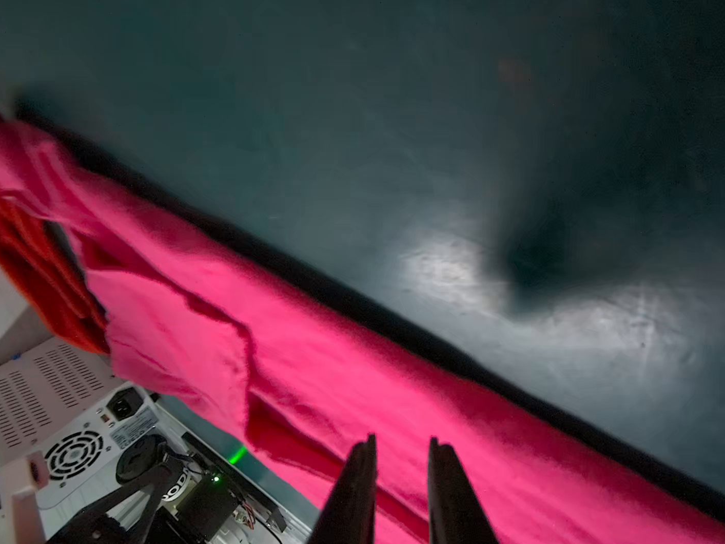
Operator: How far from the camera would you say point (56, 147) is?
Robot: About 207mm.
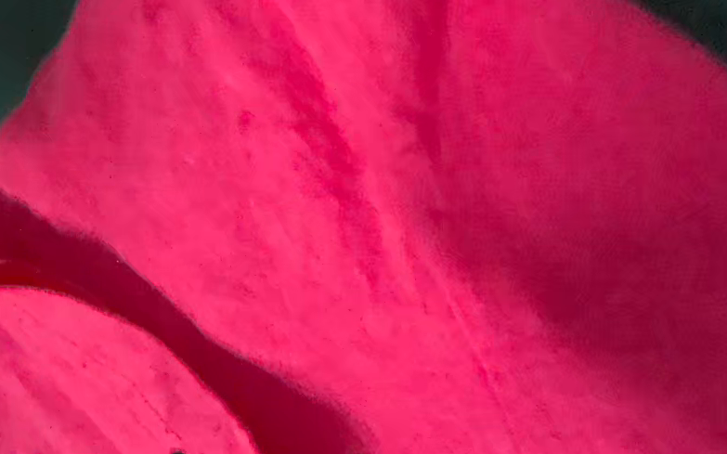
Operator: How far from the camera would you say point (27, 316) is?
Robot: About 194mm.
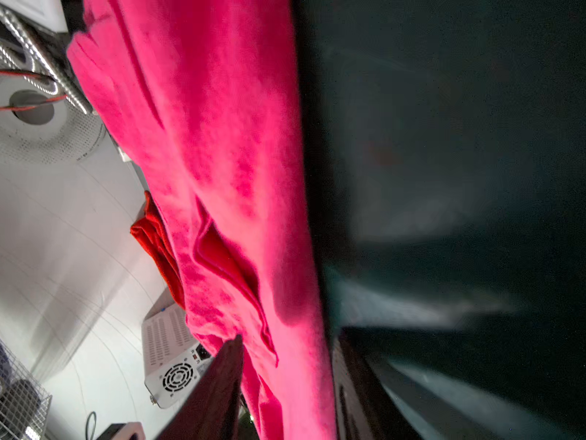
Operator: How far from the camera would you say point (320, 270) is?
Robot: About 90mm.
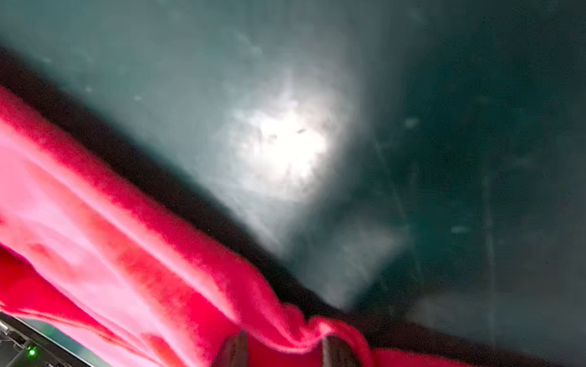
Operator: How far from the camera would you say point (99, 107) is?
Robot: About 77mm.
